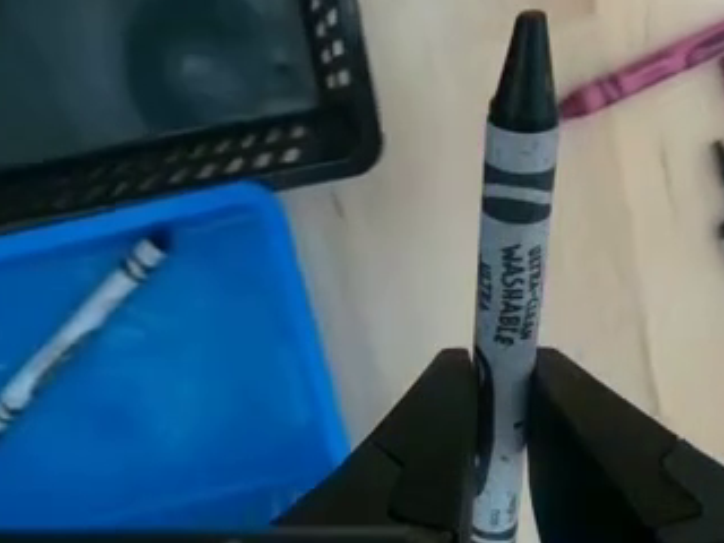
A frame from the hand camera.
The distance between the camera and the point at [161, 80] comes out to 0.21 metres.
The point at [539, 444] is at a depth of 0.09 metres.
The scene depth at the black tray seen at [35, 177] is 0.22 metres.
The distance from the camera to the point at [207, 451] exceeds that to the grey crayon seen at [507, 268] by 0.15 metres.
